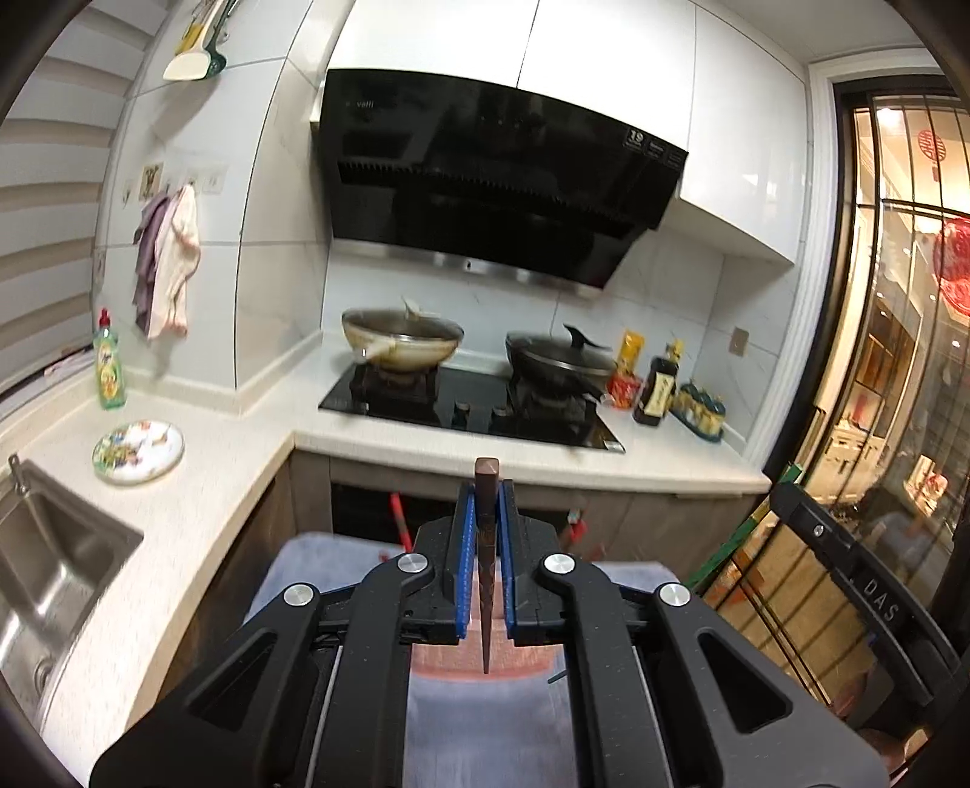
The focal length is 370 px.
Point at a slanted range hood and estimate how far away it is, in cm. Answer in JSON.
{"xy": [470, 171], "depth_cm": 77.3}
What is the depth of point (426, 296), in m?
1.194
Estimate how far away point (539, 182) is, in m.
0.788
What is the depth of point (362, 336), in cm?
81.0
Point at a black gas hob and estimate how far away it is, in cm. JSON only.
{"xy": [530, 414], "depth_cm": 100.4}
